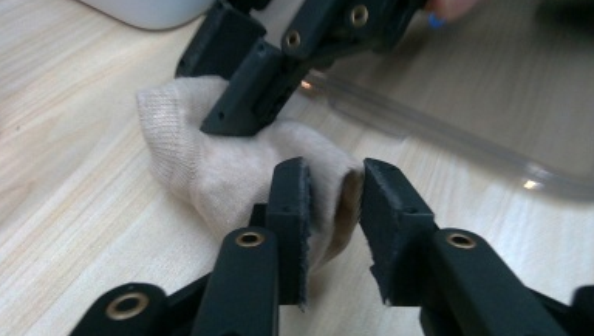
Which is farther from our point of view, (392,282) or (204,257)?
(204,257)

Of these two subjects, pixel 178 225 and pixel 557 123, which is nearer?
pixel 178 225

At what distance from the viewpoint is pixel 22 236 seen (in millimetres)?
132

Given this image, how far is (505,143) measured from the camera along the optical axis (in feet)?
0.529

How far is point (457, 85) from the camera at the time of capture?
0.182 metres

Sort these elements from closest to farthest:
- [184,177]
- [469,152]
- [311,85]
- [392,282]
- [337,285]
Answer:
[392,282] < [184,177] < [337,285] < [469,152] < [311,85]

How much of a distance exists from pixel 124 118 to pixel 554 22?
10.62 inches

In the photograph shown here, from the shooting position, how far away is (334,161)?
9.1cm

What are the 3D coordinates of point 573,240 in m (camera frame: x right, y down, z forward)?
(0.116, 0.031, 0.137)

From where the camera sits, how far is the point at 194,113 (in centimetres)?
10.2

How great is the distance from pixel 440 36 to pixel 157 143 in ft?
0.605

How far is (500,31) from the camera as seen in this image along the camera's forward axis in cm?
21.0

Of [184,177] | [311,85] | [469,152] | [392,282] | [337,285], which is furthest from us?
[311,85]

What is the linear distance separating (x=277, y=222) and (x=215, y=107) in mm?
47

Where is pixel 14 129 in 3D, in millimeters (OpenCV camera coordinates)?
(-132, -18, 159)

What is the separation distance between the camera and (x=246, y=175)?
98 millimetres

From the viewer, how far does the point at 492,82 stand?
0.605ft

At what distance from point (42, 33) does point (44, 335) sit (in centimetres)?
17.0

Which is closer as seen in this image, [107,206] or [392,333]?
[392,333]

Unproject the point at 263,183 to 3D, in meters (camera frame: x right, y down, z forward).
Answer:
(-0.010, 0.004, 0.098)

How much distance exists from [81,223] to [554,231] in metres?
0.196

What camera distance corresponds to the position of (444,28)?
20.9 cm

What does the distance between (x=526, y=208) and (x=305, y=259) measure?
4.74 inches
